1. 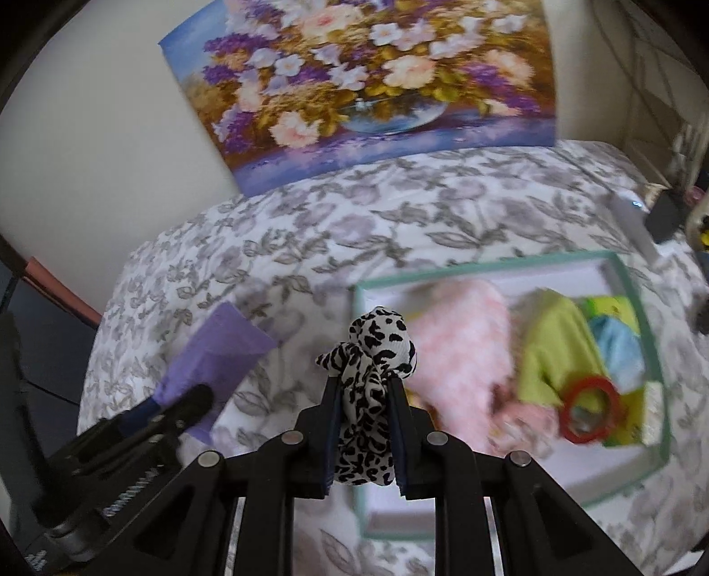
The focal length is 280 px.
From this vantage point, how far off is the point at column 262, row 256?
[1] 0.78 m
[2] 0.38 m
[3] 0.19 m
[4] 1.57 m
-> 2
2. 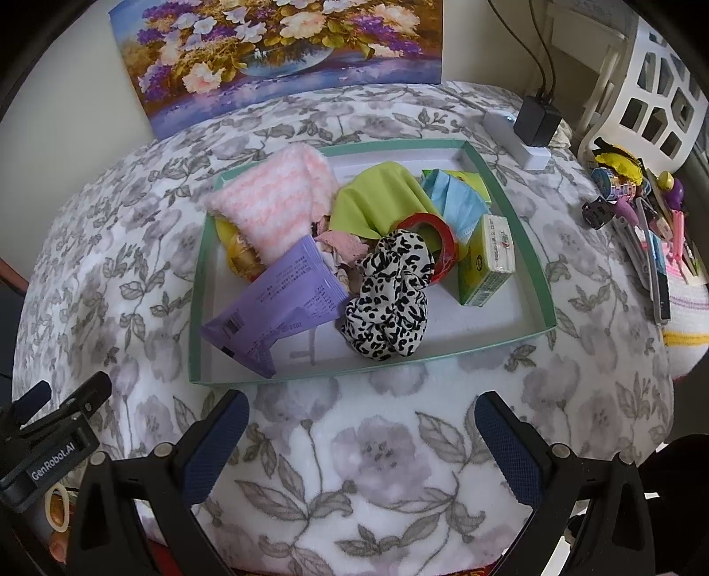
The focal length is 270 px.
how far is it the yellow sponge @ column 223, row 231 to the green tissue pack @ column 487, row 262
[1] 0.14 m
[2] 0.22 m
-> 2
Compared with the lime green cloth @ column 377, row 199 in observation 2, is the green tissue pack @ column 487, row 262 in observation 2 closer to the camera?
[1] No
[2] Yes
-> 2
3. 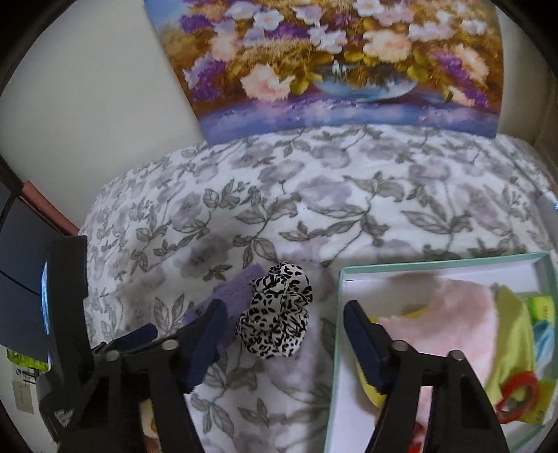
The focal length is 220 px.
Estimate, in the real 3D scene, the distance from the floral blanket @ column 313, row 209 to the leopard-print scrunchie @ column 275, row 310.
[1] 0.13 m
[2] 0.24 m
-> 1
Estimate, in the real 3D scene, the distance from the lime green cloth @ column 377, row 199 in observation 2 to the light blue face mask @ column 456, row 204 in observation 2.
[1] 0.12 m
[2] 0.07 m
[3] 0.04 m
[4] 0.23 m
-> 2
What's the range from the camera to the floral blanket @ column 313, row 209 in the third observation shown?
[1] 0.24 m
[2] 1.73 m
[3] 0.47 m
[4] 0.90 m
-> 1
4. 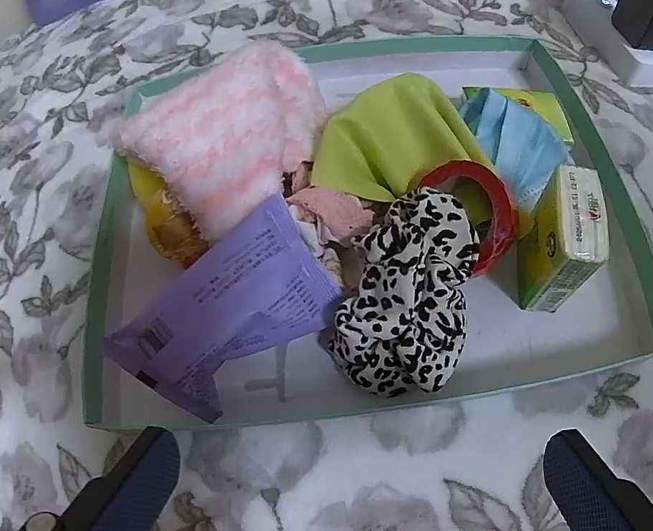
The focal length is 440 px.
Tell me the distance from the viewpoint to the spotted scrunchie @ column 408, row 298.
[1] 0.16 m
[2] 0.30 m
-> 1
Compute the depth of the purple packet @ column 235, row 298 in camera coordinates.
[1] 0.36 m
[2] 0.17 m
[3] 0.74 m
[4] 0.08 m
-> 2
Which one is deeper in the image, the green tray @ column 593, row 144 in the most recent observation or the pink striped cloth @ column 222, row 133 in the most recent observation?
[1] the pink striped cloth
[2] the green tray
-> 2
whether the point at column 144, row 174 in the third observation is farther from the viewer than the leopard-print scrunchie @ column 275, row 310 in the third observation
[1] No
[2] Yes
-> 2
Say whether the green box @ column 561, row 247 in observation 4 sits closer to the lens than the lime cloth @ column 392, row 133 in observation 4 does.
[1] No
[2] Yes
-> 2
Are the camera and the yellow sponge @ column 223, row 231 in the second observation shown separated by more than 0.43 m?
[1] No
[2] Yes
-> 1
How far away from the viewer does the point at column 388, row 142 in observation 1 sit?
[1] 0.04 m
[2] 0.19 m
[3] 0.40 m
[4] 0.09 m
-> 3
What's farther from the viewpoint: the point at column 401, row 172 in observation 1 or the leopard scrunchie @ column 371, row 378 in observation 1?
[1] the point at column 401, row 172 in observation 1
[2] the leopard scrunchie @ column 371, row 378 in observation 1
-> 1
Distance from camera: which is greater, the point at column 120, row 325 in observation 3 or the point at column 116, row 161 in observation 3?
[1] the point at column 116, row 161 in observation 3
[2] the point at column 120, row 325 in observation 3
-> 1
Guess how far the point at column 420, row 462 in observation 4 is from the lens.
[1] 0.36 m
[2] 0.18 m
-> 2
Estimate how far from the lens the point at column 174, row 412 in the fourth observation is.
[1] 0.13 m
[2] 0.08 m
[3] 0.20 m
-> 3
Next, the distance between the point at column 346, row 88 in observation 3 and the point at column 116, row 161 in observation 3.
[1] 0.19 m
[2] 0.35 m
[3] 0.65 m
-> 3
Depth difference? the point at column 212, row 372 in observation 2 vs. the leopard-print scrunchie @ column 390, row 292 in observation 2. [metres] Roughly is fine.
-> 0.04 m
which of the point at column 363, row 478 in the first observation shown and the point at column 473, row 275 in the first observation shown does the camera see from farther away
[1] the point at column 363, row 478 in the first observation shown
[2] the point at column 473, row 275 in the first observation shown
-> 2
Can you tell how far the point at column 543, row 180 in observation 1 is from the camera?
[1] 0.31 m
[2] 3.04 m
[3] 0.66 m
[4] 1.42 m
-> 1
